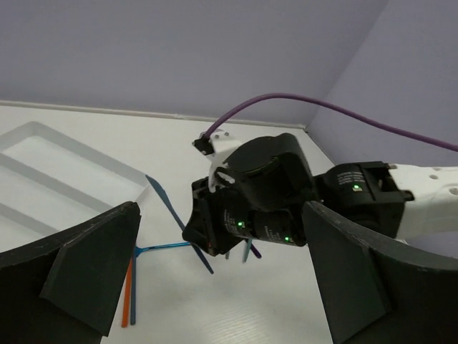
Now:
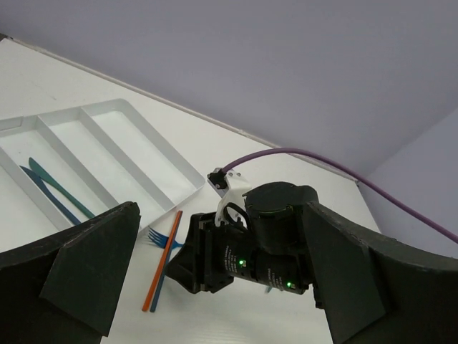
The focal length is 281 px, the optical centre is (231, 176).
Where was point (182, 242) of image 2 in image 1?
[145, 246]
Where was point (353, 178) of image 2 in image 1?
[300, 126]
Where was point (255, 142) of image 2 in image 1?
[196, 122]
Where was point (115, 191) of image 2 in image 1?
[53, 219]
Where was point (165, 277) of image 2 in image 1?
[137, 286]
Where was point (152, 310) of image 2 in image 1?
[133, 323]
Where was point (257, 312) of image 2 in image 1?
[240, 284]
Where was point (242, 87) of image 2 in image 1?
[160, 70]
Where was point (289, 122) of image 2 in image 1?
[220, 91]
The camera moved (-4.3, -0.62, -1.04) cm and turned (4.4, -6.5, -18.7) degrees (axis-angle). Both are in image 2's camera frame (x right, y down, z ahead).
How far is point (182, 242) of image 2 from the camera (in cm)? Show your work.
In image 1: (145, 246)
Lens distortion: small
With the camera's turn undone = (145, 246) rotated by (-4.4, 6.5, 18.7) degrees = (156, 240)
Disparity in x = 156 − 182 = -26 px
Pixels from centre = 156 − 231 = -75 px
Depth = (focal length × move right − pixels from centre × move ahead) / disparity = (281 × (-4.3) − (-75) × (-1.04)) / (-26) = (-1208.3 − 78) / (-26) = -1286.3 / (-26) = 49.5 cm
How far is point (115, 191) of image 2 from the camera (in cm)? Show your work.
In image 1: (53, 219)
Lens distortion: small
With the camera's turn undone = (53, 219) rotated by (-4.4, 6.5, 18.7) degrees = (86, 186)
Disparity in x = 86 − 115 = -29 px
Pixels from centre = 86 − 231 = -145 px
Depth = (focal length × move right − pixels from centre × move ahead) / disparity = (281 × (-4.3) − (-145) × (-1.04)) / (-29) = (-1208.3 − 150.8) / (-29) = -1359.1 / (-29) = 46.9 cm
